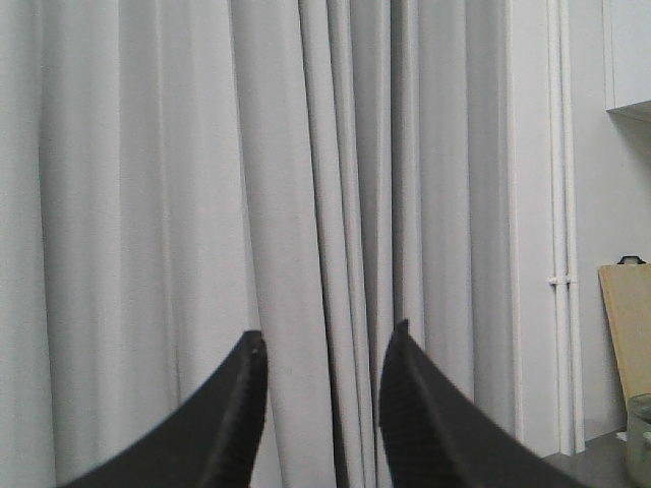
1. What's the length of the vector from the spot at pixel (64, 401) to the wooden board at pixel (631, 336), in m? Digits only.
1.076
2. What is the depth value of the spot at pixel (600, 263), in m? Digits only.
1.085
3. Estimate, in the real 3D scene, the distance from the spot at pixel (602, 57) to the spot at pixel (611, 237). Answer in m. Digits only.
0.396
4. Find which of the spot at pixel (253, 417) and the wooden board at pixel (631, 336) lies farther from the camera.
wooden board at pixel (631, 336)
